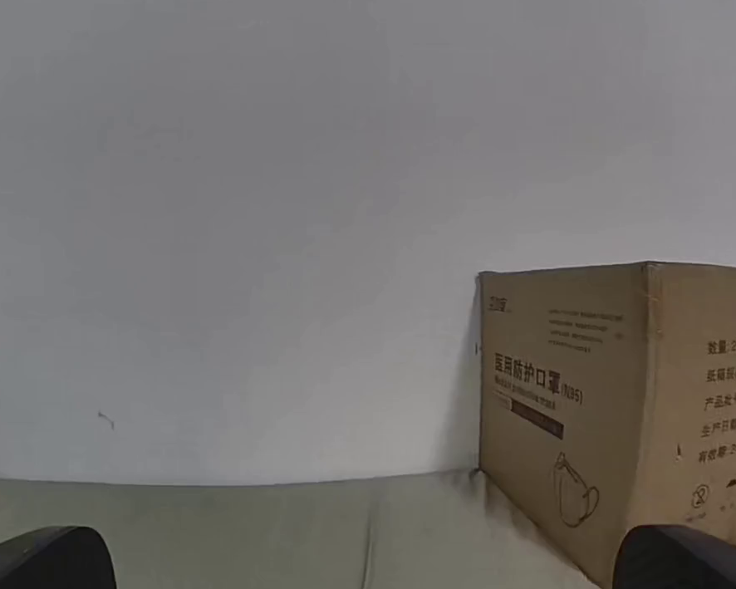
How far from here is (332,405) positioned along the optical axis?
1.093 m

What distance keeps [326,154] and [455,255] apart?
1.305 ft

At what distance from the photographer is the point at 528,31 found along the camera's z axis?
1170 millimetres

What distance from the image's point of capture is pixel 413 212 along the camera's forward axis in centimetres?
112.6

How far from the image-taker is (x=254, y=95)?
106.0cm

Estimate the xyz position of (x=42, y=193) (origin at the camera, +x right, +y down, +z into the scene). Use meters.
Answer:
(-0.797, -0.259, 0.967)

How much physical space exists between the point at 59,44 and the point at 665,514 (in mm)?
1651

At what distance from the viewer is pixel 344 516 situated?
883mm

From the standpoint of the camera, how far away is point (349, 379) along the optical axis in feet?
3.609

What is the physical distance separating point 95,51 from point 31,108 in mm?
220

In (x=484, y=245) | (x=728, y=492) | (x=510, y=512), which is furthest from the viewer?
(x=484, y=245)

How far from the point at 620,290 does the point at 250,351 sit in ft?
2.586

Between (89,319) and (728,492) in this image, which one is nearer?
(728,492)

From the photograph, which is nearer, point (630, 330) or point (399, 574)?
point (630, 330)

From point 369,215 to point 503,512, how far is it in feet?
2.387

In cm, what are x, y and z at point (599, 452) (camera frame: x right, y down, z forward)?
(35.9, 24.0, 64.6)

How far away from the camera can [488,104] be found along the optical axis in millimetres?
1152

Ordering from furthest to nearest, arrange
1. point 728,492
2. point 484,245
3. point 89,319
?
1. point 484,245
2. point 89,319
3. point 728,492

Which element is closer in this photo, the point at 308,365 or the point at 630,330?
the point at 630,330

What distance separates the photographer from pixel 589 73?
119.5cm

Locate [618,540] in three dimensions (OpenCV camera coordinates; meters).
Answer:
(0.369, 0.355, 0.565)

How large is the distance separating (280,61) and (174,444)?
0.968 metres

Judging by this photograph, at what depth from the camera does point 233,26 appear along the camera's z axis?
3.439ft
